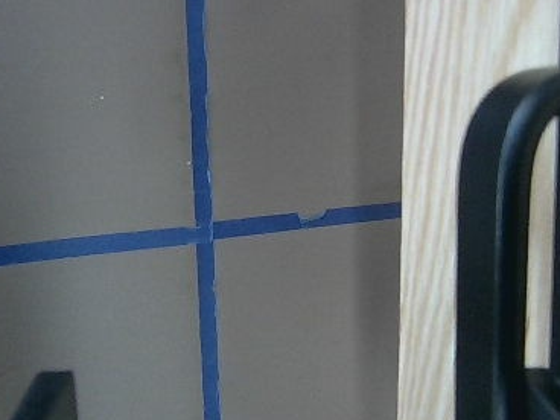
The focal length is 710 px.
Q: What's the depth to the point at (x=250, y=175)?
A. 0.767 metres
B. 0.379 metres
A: B
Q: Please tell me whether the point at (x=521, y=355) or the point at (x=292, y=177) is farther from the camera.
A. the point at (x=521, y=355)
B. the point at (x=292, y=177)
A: B
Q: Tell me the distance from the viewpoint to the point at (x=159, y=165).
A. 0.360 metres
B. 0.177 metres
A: A
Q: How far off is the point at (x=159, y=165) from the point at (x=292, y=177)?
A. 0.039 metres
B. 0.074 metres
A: B
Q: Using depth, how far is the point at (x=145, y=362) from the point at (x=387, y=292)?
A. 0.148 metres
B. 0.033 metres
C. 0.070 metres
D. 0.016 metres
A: A
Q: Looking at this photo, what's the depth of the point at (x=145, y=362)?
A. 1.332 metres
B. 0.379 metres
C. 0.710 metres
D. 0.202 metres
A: B
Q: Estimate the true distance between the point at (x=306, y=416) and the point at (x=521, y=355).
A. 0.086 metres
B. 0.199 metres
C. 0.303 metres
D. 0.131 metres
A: C
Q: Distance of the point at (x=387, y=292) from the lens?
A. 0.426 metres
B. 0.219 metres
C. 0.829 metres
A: A
